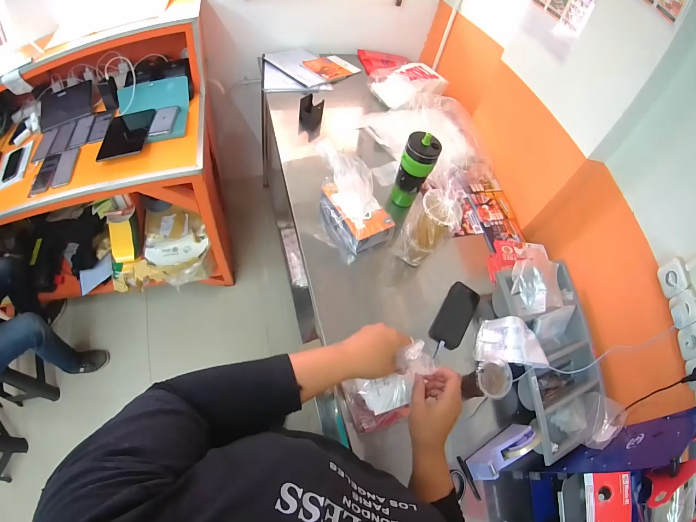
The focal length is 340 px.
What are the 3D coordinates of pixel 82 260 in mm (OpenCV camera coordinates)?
(-1238, -3, 1215)

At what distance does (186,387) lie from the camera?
353 mm

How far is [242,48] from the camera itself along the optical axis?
1155 millimetres

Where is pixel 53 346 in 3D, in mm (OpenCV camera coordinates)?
(-1231, 373, 974)

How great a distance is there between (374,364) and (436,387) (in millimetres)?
135

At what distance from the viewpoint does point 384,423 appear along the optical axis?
0.547m

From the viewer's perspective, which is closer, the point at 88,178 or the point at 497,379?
the point at 497,379

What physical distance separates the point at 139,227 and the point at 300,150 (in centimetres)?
82.7

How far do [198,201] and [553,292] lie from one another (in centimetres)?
106.6

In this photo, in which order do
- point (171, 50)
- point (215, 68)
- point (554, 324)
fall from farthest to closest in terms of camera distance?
point (215, 68)
point (171, 50)
point (554, 324)

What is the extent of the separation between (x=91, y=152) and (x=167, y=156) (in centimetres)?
28.4

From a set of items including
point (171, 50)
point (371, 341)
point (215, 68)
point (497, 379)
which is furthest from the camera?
point (215, 68)

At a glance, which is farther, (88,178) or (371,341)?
(88,178)

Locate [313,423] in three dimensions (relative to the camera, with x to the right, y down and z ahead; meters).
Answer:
(-0.134, 0.698, 1.317)

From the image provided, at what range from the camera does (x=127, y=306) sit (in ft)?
4.585

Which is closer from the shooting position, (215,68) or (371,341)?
(371,341)

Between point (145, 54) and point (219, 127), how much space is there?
2.046 ft

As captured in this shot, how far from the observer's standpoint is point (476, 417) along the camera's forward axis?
4.208 ft

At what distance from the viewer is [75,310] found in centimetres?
129.8

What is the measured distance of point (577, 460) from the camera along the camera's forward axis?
1.689 feet

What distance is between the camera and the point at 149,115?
0.918 meters

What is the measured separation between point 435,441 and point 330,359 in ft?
0.699

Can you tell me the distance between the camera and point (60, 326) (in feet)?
3.988
